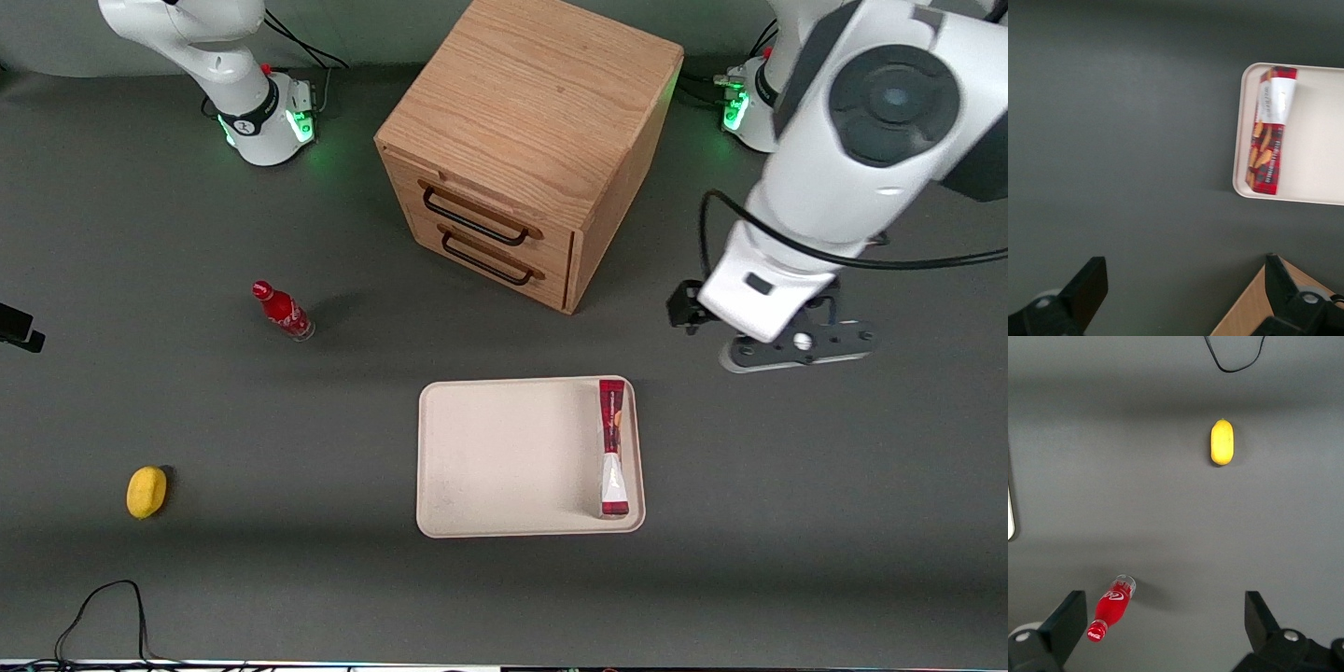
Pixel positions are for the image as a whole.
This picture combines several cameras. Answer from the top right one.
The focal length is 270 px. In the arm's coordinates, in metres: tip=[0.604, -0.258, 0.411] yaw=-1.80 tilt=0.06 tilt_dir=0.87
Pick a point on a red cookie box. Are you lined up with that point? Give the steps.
Red cookie box: pixel (1270, 133)
Spot straight below the gripper: (1207, 169)
Offset right in the image ≈ 0.110 m
Offset up in the image ≈ 0.072 m
Image right, in the arm's axes = (cos(yaw), sin(yaw)) = (cos(-1.80), sin(-1.80)) = (-0.227, -0.974)
Image up, in the arm's axes = (-sin(yaw), cos(yaw)) = (0.974, -0.227)
Move = offset right * image right + offset up * image up = 0.110 * (-0.227, -0.974) + 0.072 * (0.974, -0.227) = (0.045, -0.123) m
Goal = tip + move = (0.604, -0.258) + (0.045, -0.123) = (0.649, -0.381) m
Length of the move = sqrt(0.045^2 + (-0.123)^2) = 0.131 m
Lined up (within 0.02 m)? 0.131 >= 0.02, so no
